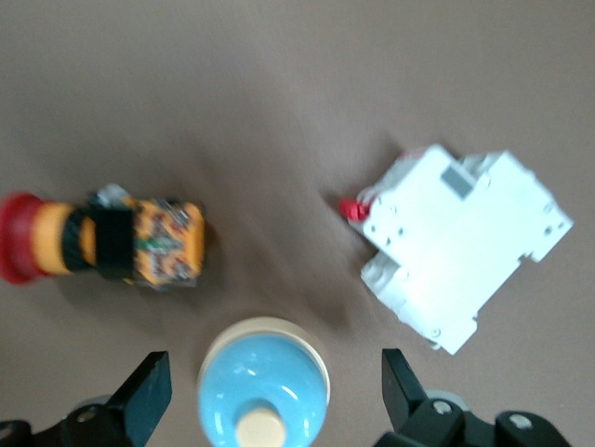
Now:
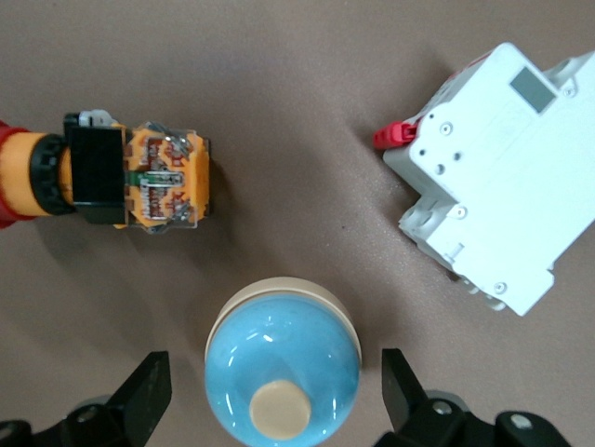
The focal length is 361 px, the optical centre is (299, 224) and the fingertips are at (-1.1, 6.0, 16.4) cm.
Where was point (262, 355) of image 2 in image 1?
[246, 386]
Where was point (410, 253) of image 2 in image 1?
[369, 298]
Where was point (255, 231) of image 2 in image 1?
[241, 279]
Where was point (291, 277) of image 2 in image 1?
[271, 317]
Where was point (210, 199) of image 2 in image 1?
[205, 256]
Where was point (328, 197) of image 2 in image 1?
[302, 252]
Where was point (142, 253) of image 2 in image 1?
[146, 299]
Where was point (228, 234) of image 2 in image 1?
[219, 281]
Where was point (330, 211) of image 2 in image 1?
[304, 263]
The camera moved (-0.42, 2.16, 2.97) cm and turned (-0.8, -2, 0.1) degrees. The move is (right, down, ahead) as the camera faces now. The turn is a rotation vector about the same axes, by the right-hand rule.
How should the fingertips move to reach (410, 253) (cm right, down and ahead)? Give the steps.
In image 1: (369, 298)
Lens distortion: small
Without the rotation = (369, 298) rotated by (0.8, 2, -0.1) degrees = (382, 293)
Shift in y = 293 − 253 = 40 px
Pixels from centre = 293 − 224 = 69 px
Depth = (focal length × move down − pixels from centre × move ahead) / shift = (361 × 2.16 − 69 × 2.97) / 40 = (779.76 − 204.93) / 40 = 574.83 / 40 = 14.4 cm
Right of the camera = (x − centre x) × depth / focal length = (410 − 299) × 14.4 / 361 = 4.4 cm
Down from the camera = (y − centre y) × depth / focal length = (253 − 224) × 14.4 / 361 = 1.2 cm
Offset = (right, down, depth) − fingertips = (4.4, 1.2, 14.4) − (-1.1, 6.0, 16.4) = (5.5, -4.8, -2.0) cm
Is that point where the fingertips would close? no
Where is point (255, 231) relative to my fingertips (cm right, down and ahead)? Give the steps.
In image 1: (241, 279)
Lens distortion: small
Without the rotation = (241, 279) rotated by (0.8, 2, -0.1) degrees = (254, 274)
Shift in y = 274 − 231 = 43 px
Pixels from centre = 274 − 224 = 50 px
Depth = (focal length × move down − pixels from centre × move ahead) / shift = (361 × 2.16 − 50 × 2.97) / 43 = (779.76 − 148.5) / 43 = 631.26 / 43 = 14.7 cm
Right of the camera = (x − centre x) × depth / focal length = (255 − 299) × 14.7 / 361 = -1.8 cm
Down from the camera = (y − centre y) × depth / focal length = (231 − 224) × 14.7 / 361 = 0.3 cm
Offset = (right, down, depth) − fingertips = (-1.8, 0.3, 14.7) − (-1.1, 6.0, 16.4) = (-0.7, -5.7, -1.7) cm
Is that point where the fingertips would close? no
